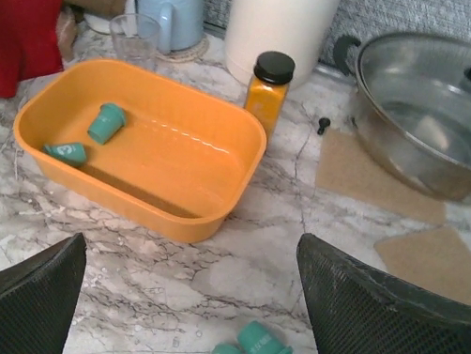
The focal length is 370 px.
The distance from the camera to the small yellow bottle is 40 centimeters.
To be in line with the small yellow bottle, the fingertips should slide 8 centimeters to the right.
